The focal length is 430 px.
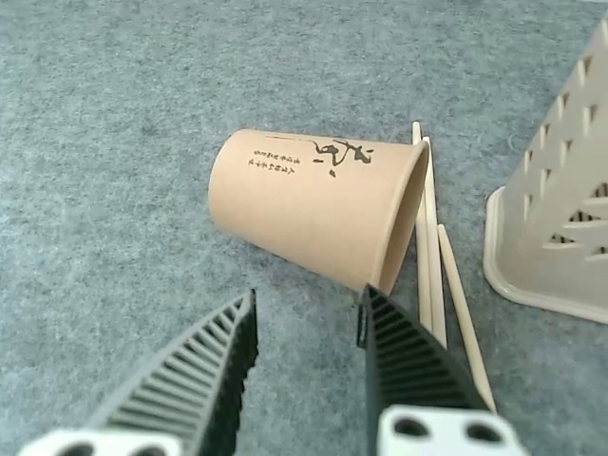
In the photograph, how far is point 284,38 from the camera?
0.31 meters

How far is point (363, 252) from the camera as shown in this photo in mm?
149

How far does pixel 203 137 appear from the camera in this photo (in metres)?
0.27

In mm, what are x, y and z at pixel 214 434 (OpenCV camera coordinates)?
(-16, 40, 84)

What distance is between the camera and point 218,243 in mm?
229

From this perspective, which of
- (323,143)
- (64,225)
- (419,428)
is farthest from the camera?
(64,225)

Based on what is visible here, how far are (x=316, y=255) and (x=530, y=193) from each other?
3.70 inches

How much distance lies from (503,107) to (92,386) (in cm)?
27.3

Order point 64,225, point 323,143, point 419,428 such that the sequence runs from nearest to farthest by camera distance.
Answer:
point 419,428 → point 323,143 → point 64,225

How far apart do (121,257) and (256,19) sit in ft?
0.66

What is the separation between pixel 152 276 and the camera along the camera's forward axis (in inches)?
8.72

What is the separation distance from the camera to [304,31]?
1.028ft

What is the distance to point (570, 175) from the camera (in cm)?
15.1

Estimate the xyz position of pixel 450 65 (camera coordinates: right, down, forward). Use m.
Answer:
(0.103, -0.108, 0.289)

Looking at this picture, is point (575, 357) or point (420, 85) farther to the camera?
point (420, 85)

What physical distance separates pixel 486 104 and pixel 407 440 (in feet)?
0.81

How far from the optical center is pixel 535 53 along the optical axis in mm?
289

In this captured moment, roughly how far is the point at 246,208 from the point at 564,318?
15.7 centimetres

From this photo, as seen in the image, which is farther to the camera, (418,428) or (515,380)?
(515,380)

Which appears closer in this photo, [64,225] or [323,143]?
[323,143]

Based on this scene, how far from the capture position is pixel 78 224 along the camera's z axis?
0.24 m

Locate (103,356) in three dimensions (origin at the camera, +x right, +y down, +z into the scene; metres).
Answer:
(-0.090, 0.061, 0.202)

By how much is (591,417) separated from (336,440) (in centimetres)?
11.1
